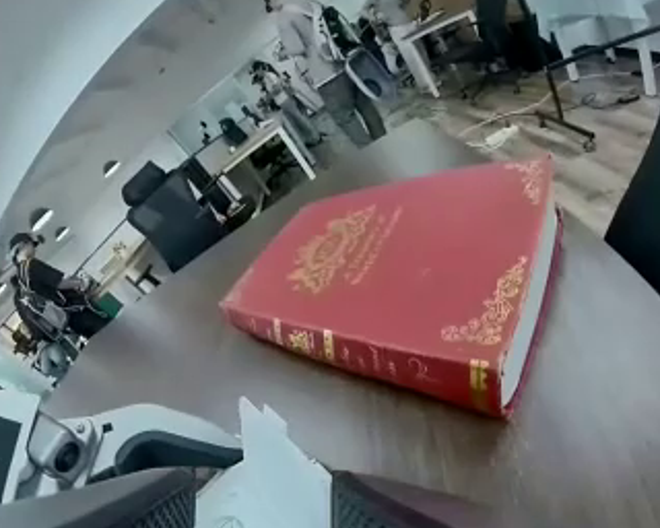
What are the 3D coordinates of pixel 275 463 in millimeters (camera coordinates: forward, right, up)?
(156, -29, -116)

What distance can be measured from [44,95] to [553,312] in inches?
149.80

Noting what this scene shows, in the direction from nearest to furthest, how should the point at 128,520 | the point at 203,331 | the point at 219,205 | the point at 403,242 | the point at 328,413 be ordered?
the point at 128,520 → the point at 328,413 → the point at 403,242 → the point at 203,331 → the point at 219,205

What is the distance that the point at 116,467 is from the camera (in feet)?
0.433

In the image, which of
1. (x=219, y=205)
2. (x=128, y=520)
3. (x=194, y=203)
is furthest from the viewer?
(x=219, y=205)

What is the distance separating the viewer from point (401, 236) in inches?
9.47

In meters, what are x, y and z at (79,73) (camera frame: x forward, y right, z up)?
(2.120, -2.136, 1.877)

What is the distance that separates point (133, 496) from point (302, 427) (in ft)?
0.542

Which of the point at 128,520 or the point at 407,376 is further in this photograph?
the point at 407,376

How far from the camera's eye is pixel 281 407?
23.1cm

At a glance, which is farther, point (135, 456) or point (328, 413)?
point (328, 413)

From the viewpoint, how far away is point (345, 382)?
221mm

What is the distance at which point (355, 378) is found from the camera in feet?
0.719

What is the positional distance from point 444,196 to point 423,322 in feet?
0.397

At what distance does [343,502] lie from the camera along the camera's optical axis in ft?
0.243

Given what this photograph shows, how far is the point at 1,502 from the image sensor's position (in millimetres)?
65

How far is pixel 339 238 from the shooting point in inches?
11.57

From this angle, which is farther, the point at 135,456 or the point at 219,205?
the point at 219,205

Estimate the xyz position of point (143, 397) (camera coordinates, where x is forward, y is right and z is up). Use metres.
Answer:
(0.366, -0.266, -0.187)

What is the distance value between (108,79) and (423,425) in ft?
16.096

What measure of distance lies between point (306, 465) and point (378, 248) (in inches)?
6.42

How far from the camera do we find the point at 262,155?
433.8cm

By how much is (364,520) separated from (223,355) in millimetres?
306
